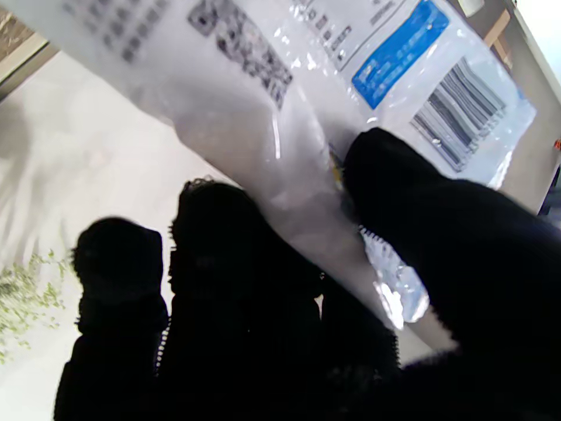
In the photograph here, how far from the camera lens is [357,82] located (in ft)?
0.313

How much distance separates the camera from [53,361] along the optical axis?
1.648 ft

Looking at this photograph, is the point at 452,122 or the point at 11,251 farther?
the point at 11,251

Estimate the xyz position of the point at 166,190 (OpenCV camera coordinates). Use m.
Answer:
(-0.204, -0.036, 0.571)

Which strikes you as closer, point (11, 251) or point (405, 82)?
point (405, 82)

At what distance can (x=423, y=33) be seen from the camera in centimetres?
10.2

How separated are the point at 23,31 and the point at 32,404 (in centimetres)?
54.0

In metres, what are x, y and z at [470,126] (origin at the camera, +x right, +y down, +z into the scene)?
(0.063, -0.028, 0.105)

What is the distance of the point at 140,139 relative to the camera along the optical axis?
55.1 centimetres

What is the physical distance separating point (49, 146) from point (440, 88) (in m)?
0.574

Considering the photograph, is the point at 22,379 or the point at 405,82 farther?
the point at 22,379

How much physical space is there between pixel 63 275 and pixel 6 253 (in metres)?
0.084

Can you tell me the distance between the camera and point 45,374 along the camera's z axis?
49.8 cm

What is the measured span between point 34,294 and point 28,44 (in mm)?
364

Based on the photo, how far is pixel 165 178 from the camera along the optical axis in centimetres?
57.0

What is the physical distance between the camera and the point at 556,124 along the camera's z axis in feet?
3.165

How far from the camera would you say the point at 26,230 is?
1.581 feet

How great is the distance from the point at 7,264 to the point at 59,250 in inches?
2.66

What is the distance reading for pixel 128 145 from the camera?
54.5 centimetres

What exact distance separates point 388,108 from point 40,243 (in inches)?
22.47

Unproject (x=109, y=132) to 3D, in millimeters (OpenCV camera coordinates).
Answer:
(-286, -131, 531)
